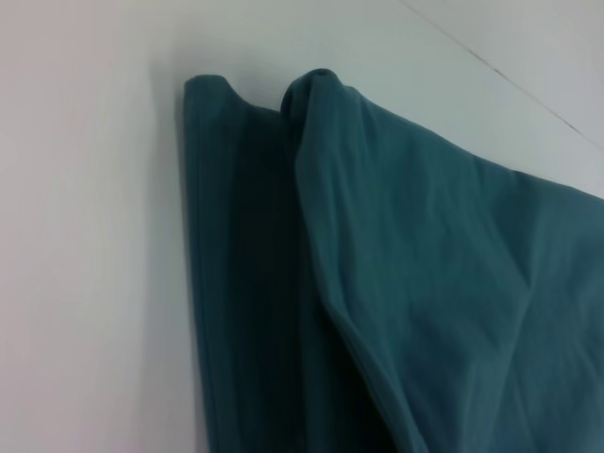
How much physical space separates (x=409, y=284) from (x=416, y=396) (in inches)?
2.03

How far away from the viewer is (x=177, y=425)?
191mm

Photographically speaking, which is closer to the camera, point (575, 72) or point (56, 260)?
point (56, 260)

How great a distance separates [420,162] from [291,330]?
130 mm

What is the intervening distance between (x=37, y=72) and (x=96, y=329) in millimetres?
91

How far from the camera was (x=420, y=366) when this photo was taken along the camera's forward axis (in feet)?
0.835

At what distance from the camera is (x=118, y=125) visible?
0.697 feet

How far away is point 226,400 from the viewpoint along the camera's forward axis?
201 millimetres

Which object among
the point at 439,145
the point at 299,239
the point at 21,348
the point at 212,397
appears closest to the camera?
the point at 21,348

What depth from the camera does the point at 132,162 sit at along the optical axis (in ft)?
0.693

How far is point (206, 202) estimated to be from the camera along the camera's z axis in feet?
0.716

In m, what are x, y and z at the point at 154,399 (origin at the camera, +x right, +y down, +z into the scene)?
(-0.046, 0.055, 0.188)

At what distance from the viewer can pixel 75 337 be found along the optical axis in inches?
7.02

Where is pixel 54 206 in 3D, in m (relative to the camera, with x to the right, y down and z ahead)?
(-0.078, -0.008, 0.187)

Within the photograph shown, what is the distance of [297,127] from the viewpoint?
10.10 inches

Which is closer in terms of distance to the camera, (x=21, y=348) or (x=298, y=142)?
(x=21, y=348)

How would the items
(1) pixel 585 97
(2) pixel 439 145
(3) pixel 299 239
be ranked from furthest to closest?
(1) pixel 585 97 → (2) pixel 439 145 → (3) pixel 299 239

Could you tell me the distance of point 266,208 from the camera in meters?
0.237

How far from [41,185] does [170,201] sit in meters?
0.046

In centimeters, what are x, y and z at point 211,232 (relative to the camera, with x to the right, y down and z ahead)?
(-3.1, 0.1, 21.6)

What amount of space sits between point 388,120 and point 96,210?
0.163 m

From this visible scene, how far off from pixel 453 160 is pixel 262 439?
0.647 ft
